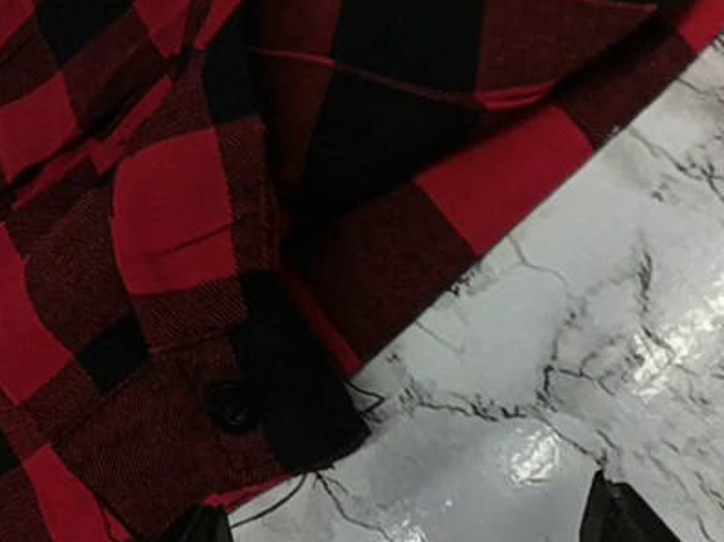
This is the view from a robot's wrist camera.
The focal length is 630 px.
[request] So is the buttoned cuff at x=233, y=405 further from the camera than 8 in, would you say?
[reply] No.
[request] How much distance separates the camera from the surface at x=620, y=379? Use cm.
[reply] 13.8 cm.
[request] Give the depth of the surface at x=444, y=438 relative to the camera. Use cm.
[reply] 15.1 cm.
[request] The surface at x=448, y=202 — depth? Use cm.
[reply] 14.8 cm.
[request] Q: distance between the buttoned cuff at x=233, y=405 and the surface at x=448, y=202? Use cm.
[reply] 7.0 cm.
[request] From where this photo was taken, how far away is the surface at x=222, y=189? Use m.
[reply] 0.138 m.
